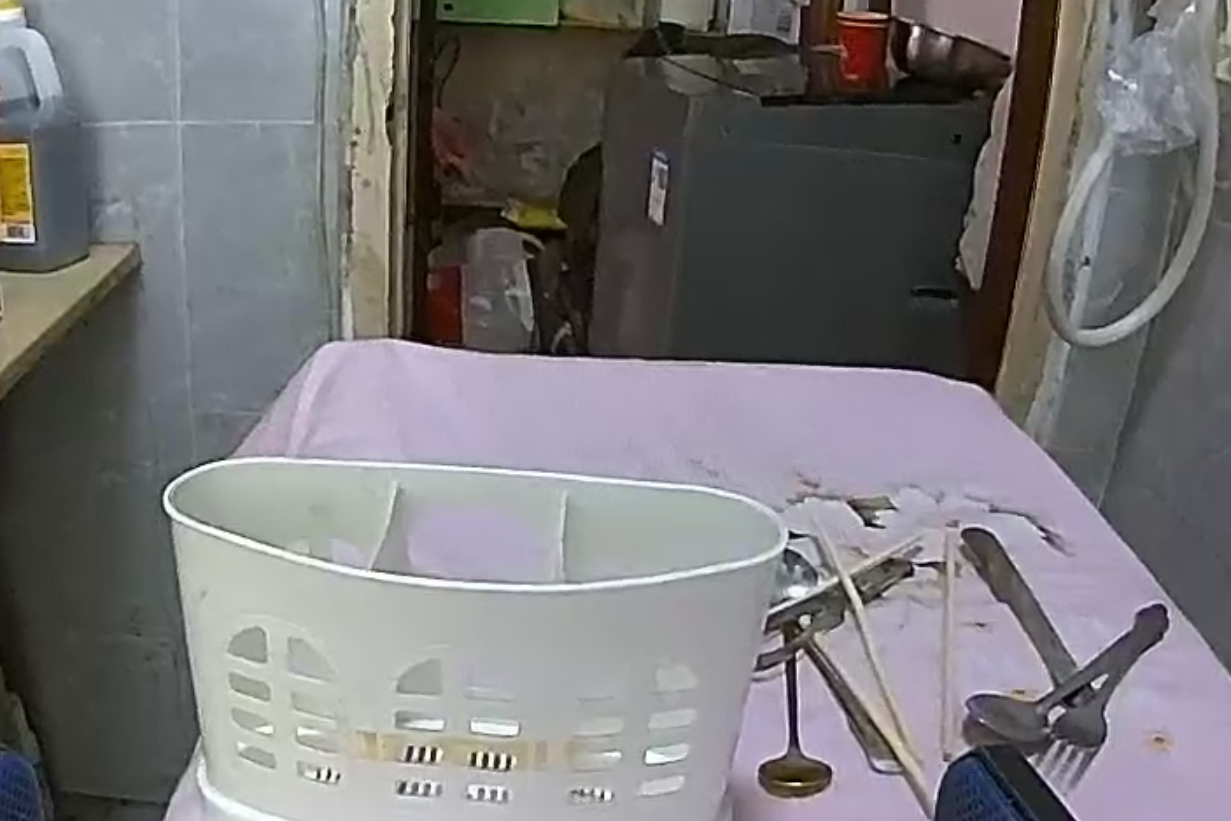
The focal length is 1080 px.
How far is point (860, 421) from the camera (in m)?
0.706
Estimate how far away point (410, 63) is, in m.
1.022
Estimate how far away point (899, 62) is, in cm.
141.8
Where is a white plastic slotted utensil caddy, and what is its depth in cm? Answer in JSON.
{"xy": [452, 674], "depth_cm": 30.4}
